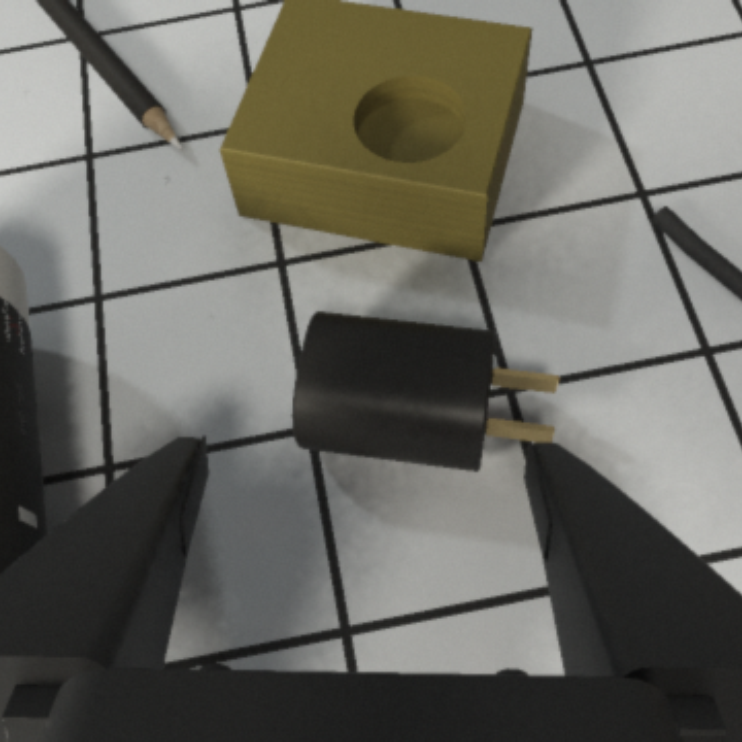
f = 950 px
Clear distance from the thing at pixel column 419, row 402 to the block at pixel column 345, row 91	1.2 inches
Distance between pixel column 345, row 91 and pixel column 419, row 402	3.5 inches
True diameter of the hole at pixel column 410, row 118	1.1 inches
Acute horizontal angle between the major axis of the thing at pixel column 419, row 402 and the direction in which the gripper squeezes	9°
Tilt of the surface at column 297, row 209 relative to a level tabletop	90°
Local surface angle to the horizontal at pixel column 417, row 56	0°
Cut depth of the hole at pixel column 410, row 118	0.3 inches
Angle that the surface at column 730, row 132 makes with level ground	0°
